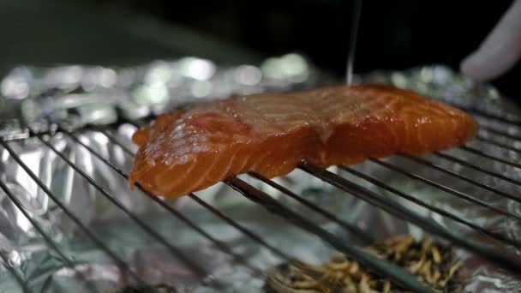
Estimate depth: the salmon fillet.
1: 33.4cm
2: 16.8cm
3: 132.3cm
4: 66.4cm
1

